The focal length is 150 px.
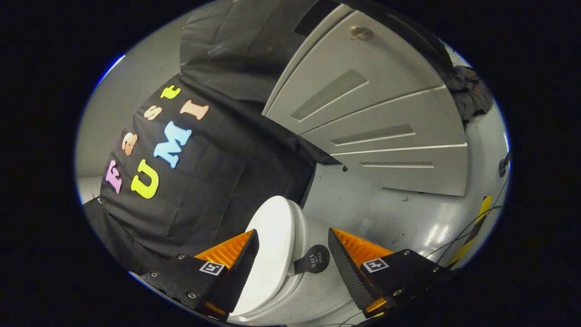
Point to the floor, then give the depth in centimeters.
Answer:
(399,217), 35.3 centimeters

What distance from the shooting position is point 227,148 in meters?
0.982

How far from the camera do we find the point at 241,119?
1.043 m

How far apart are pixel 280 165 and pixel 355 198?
25.51 inches

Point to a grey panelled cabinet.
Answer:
(376, 123)

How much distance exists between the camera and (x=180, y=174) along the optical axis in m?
0.835

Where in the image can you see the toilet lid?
[270,254]

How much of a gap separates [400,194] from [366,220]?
16.2cm

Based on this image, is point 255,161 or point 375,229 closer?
point 375,229

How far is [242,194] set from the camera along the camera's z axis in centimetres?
95.5

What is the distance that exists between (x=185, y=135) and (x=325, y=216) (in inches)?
45.56

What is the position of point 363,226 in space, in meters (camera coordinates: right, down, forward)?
(0.249, 0.235, 0.461)

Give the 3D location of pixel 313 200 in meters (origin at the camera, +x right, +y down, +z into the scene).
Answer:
(0.112, 0.209, 0.854)

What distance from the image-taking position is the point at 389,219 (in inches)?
15.10

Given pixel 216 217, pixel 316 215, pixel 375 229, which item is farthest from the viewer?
pixel 216 217

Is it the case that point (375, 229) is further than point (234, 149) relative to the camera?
No

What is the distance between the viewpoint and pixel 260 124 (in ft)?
3.456

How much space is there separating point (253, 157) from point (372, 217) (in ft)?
2.823

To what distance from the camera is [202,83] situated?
2.929ft

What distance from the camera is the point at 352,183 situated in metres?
0.626
